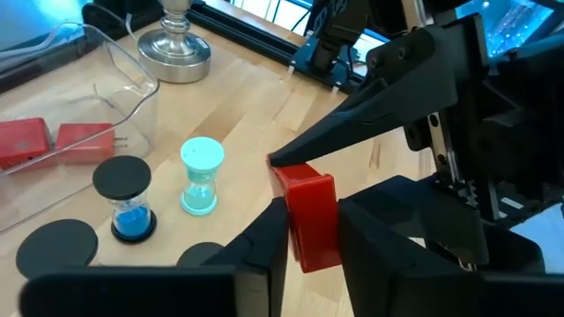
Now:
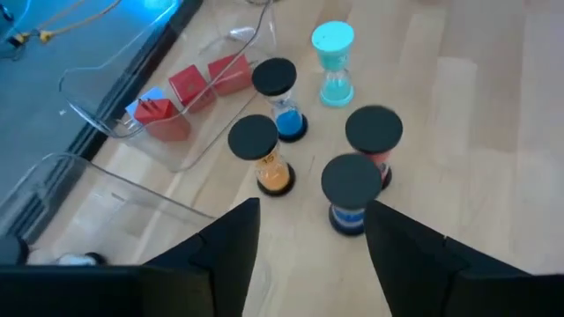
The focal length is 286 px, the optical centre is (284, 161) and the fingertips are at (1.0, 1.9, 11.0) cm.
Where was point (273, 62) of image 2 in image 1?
[124, 162]
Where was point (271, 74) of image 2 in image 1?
[117, 177]
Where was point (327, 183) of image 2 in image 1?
out of view
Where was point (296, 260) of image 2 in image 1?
out of view
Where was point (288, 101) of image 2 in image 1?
[135, 202]
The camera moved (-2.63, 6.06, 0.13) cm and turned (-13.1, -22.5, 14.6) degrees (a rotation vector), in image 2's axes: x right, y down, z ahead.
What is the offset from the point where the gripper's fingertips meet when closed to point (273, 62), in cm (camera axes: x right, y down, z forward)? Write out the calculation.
Same point in image 1: (124, 162)
Lens distortion: small
Without the rotation = (124, 162) rotated by (13.1, 22.5, -14.6) degrees = (245, 122)
Disparity in y = 122 - 62 = 60 px
Pixels from centre = 122 - 161 = -39 px
Depth = (focal length · move down - pixels from centre · move ahead) / disparity = (286 · 6.06 - (-39) · 0.13) / 60 = (1733.16 - (-5.07)) / 60 = 1738.23 / 60 = 29.0 cm
Right of the camera = (x - centre x) · depth / focal length = (273 - 284) · 29.0 / 286 = -1.1 cm
Down from the camera = (y - centre y) · depth / focal length = (62 - 161) · 29.0 / 286 = -10.0 cm
From the fingertips = (right, down, depth) - fingertips = (-1.1, -10.0, 29.0) - (1.0, 1.9, 11.0) = (-2.1, -11.9, 18.0) cm
Between the fingers? no
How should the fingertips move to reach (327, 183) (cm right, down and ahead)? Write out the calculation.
Same point in image 1: out of view, so can't triangulate
Depth by eye ≈ 22.4 cm
Right of the camera = (x - centre x) · depth / focal length = (327 - 284) · 22.4 / 286 = 3.4 cm
Down from the camera = (y - centre y) · depth / focal length = (183 - 161) · 22.4 / 286 = 1.7 cm
From the fingertips = (right, down, depth) - fingertips = (3.4, 1.7, 22.4) - (1.0, 1.9, 11.0) = (2.4, -0.2, 11.4) cm
Between the fingers? no
